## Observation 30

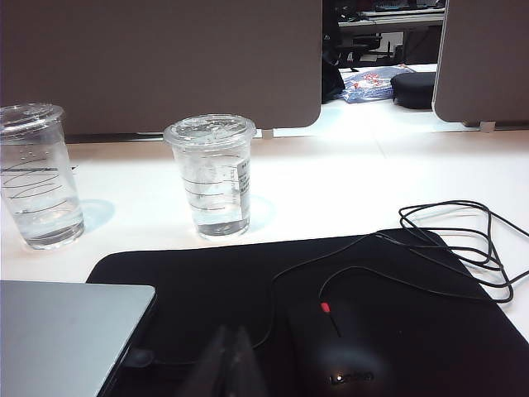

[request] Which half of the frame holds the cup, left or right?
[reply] left
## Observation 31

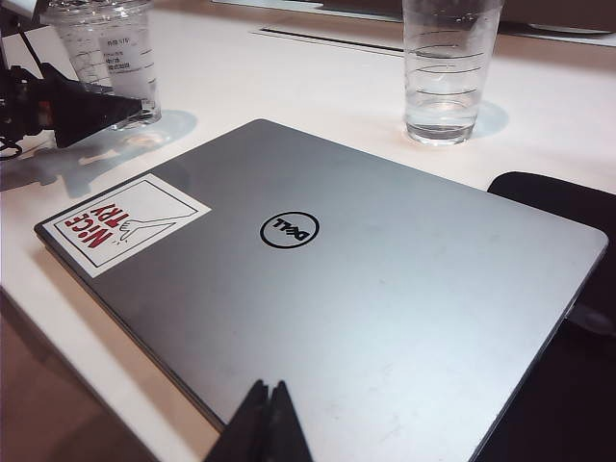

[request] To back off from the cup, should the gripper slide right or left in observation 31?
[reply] left
